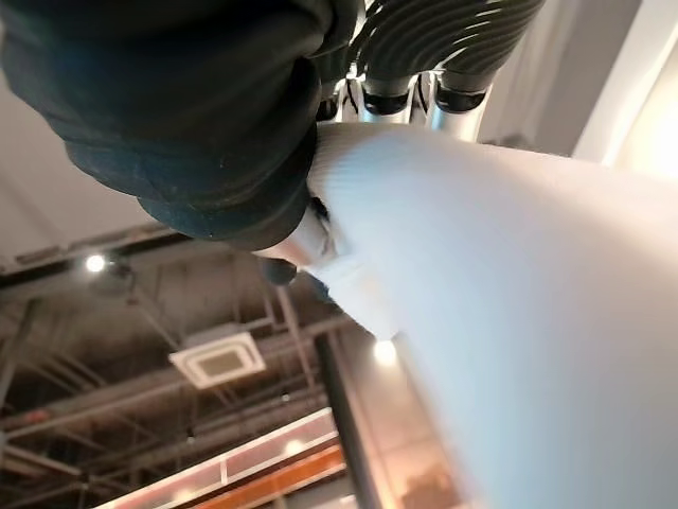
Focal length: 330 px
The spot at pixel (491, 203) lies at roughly 7 centimetres from the camera.
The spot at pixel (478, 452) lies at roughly 7 centimetres from the camera.
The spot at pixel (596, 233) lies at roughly 6 centimetres from the camera.
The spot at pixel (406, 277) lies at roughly 8 centimetres from the camera.
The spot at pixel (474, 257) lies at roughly 7 centimetres from the camera.
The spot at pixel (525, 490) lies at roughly 6 centimetres from the camera.
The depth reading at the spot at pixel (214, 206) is 7 centimetres.
